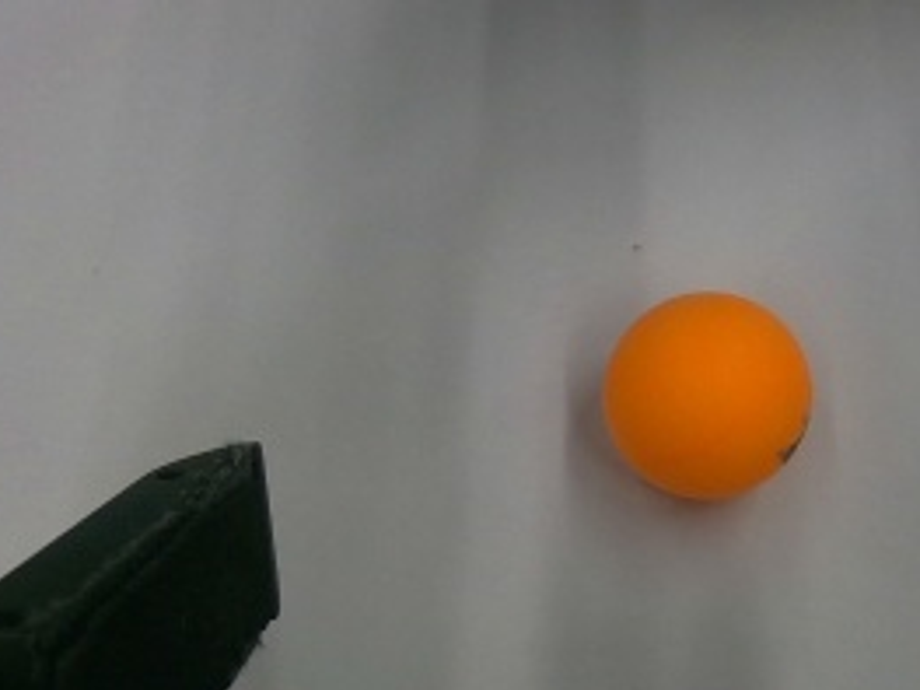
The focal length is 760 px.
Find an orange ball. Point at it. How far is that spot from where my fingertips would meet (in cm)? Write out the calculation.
Where the fingertips would meet: pixel (646, 463), depth ≈ 11.2 cm
Orange ball: pixel (708, 390), depth ≈ 13.5 cm
Ahead = object depth - fingertip depth = 13.5 - 11.2 = 2.3 cm
Right of the fingertips ≈ 1.3 cm
Down from the fingertips ≈ -1.2 cm
Total distance = √(ahead² + right² + down²) = √(2.3² + 1.3² + (-1.2)²) = 2.9 cm
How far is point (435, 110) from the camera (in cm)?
19.5
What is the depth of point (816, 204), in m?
0.18
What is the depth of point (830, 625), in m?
0.15
